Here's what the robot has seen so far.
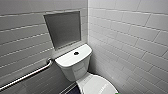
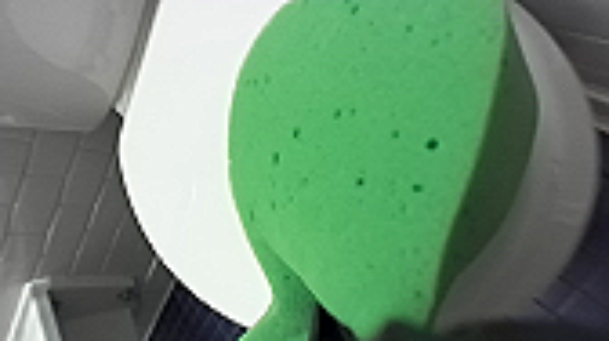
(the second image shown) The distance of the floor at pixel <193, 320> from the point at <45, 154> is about 676mm.
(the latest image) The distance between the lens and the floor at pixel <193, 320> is 1041mm.
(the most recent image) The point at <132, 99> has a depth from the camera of 441mm.
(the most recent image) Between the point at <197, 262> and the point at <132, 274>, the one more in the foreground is the point at <197, 262>.
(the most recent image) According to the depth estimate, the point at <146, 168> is 413mm from the camera.
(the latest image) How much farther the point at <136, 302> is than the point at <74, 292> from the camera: 189mm.
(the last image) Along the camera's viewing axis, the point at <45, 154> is 667mm out.
